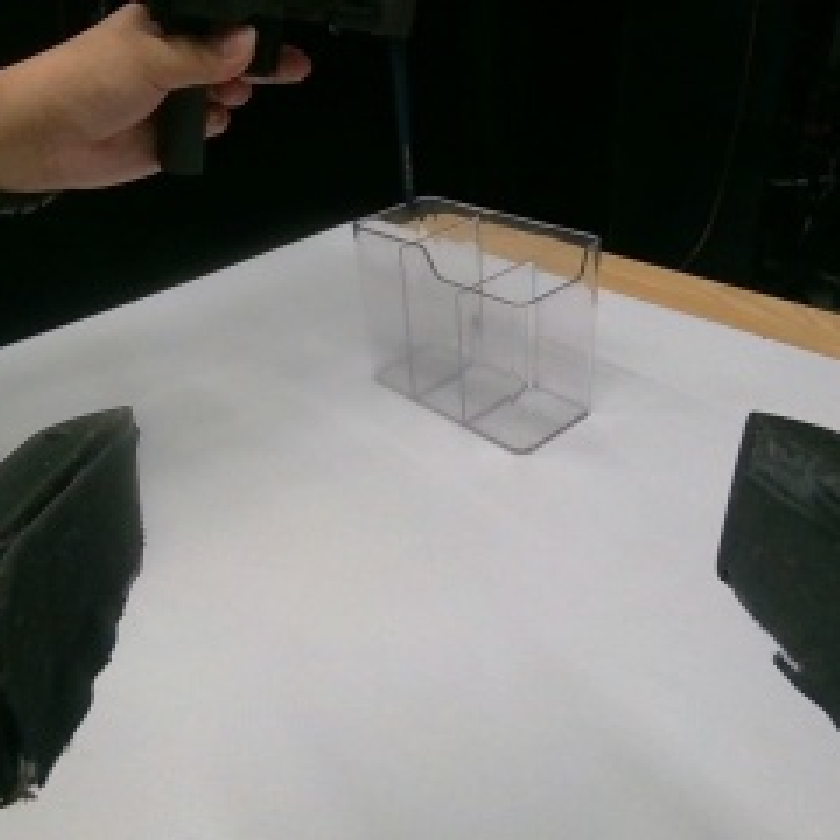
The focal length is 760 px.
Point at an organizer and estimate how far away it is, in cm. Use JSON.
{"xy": [481, 323], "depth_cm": 37.4}
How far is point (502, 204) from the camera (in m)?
1.73
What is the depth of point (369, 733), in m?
0.27
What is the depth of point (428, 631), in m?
0.31
